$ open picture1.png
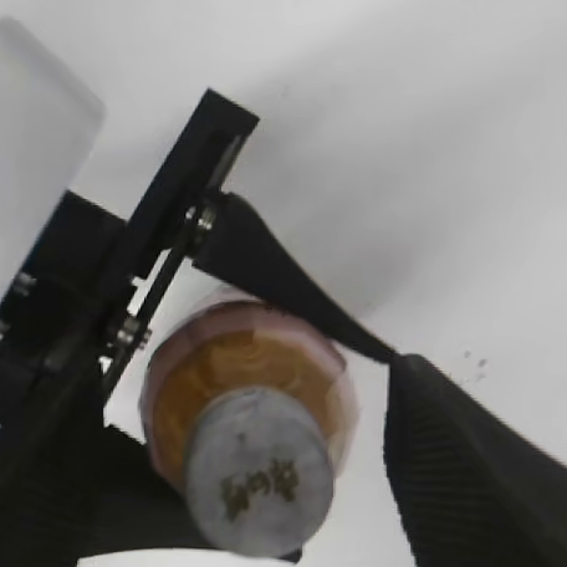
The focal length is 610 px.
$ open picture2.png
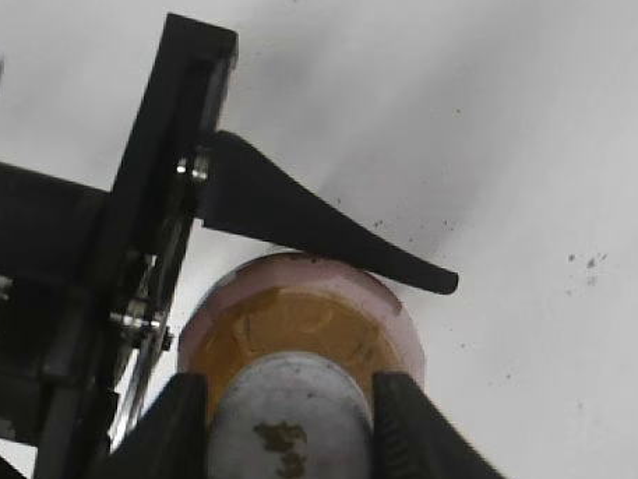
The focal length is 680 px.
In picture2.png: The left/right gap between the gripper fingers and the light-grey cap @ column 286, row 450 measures 1 mm to the left.
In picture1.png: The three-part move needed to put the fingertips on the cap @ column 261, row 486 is 2 mm to the right, 11 mm down and 11 mm back.
